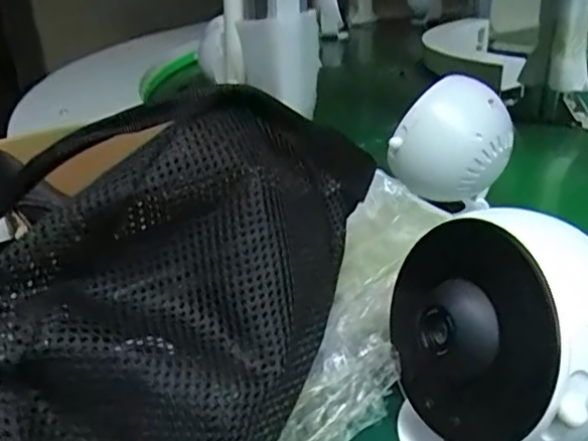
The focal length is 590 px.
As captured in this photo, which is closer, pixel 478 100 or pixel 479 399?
pixel 479 399

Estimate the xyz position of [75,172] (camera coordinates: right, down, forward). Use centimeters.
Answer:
(-10.6, -2.3, 28.3)

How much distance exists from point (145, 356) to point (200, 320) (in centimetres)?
3.6

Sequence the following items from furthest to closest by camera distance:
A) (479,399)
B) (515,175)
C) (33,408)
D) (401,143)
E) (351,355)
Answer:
1. (515,175)
2. (401,143)
3. (351,355)
4. (479,399)
5. (33,408)

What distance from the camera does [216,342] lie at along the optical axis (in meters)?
0.24

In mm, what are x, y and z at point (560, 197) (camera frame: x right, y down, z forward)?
(386, -33, 849)

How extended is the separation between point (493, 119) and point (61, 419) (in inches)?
15.61

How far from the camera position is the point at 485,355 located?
23.8 centimetres

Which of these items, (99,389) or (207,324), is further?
(207,324)

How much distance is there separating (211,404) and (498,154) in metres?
0.35

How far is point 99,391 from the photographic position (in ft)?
0.67

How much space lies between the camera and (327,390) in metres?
0.28

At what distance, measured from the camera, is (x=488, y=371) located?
23.8 centimetres

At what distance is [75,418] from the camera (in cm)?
20.3

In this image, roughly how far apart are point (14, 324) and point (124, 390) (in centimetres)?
4.5

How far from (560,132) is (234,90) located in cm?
66.8

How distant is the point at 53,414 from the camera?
20.0cm

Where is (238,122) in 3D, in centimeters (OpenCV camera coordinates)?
(-2.6, -4.6, 27.7)

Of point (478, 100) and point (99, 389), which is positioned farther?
point (478, 100)

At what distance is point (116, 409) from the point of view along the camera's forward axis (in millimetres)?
207

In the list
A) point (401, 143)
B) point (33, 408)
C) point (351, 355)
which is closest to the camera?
point (33, 408)

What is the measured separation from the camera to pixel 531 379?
22.1 cm

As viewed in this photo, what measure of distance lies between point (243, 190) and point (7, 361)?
0.11 meters
